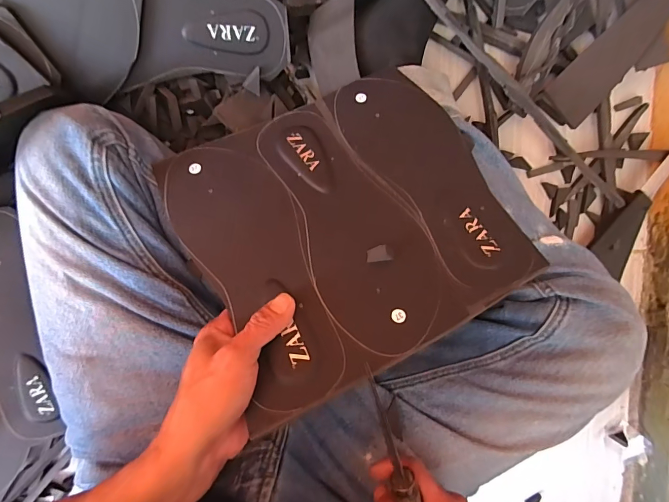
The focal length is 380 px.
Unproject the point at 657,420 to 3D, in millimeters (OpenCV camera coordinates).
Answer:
(462, 242, 537)

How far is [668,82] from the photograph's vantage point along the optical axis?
50.4 centimetres

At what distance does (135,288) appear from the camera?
1.067 ft

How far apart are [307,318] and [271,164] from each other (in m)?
0.15

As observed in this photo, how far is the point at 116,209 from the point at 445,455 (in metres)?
0.37

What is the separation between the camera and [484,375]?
355 mm

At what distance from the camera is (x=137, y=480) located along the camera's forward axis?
22.8 centimetres

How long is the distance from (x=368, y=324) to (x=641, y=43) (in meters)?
0.50

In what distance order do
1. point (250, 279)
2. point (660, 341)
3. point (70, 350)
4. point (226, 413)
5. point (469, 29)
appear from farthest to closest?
point (660, 341) > point (469, 29) > point (70, 350) > point (250, 279) > point (226, 413)

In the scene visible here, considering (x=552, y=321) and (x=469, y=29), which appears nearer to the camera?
(x=552, y=321)

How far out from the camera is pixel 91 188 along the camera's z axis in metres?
0.31

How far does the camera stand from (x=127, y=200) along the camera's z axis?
32.1 centimetres

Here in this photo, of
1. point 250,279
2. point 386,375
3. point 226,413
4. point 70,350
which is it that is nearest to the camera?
point 226,413

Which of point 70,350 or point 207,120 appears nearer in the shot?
point 70,350

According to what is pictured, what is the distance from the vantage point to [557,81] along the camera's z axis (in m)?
0.47

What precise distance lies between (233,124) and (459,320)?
11.35 inches

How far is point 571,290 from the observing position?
33.9cm

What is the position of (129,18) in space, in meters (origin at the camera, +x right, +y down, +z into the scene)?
(-0.185, -0.210, 0.339)

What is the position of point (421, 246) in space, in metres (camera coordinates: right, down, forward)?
(0.072, -0.004, 0.307)

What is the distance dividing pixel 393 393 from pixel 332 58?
355mm

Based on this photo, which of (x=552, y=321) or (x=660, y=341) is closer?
(x=552, y=321)

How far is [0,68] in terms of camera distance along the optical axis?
31.4 centimetres

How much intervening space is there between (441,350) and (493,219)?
0.15 metres
